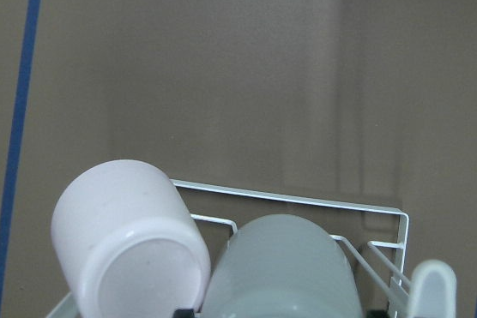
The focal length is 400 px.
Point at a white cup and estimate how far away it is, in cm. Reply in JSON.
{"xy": [130, 249], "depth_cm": 16.6}
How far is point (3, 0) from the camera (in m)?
0.325
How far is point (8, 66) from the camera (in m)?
0.326
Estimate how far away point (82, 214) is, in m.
0.187
